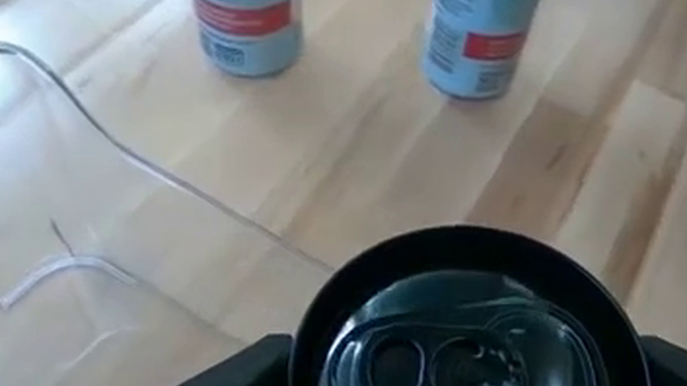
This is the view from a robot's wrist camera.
I wonder if pixel 12,250 is further away from the camera than pixel 438,365. (yes/no) yes
Tell me the distance from the camera to pixel 24,178. Report lengths in meters. 0.310 m
ok so pixel 625,80 and pixel 419,221, which one is further away from the camera in this shot pixel 625,80
